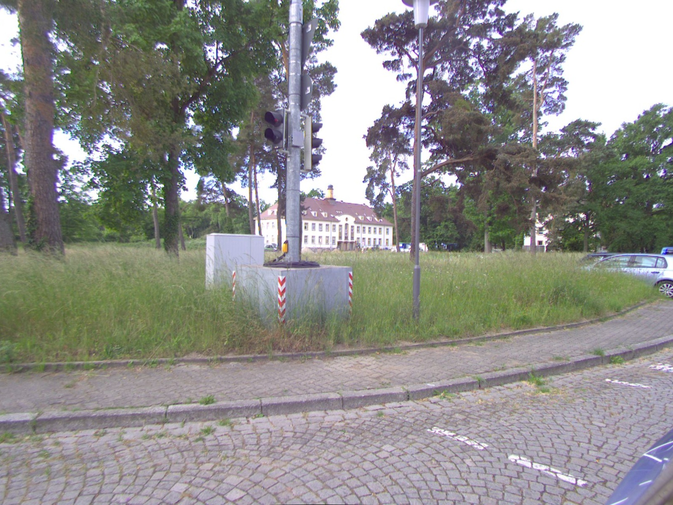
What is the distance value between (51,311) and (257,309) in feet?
8.56

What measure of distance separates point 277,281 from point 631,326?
7011 mm

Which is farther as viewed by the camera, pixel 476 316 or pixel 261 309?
pixel 476 316

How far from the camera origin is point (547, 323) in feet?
25.7

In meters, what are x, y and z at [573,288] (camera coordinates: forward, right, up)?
(9.27, 5.12, -0.75)

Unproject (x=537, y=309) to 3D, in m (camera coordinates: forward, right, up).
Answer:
(7.99, 3.75, -1.02)

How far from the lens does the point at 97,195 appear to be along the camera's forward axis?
53.7 ft

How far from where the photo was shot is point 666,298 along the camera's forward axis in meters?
12.8

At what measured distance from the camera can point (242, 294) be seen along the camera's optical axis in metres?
6.02

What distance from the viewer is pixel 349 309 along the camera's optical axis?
21.1 ft

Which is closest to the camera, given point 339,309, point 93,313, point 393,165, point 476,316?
point 93,313

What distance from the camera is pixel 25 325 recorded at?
5.26 metres

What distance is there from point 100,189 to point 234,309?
45.3 feet

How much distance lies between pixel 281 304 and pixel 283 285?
251 millimetres

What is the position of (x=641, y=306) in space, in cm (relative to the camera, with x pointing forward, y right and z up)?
(1087, 769, -132)

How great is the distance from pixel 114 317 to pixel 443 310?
16.9ft

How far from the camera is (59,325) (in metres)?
5.28

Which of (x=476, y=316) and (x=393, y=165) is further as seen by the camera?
(x=393, y=165)

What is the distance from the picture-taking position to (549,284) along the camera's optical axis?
879cm

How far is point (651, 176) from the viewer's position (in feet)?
248

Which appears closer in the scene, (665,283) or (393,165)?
(665,283)

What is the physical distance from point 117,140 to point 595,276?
12.0 meters

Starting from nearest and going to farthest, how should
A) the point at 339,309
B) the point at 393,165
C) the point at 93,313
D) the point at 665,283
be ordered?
the point at 93,313 → the point at 339,309 → the point at 665,283 → the point at 393,165
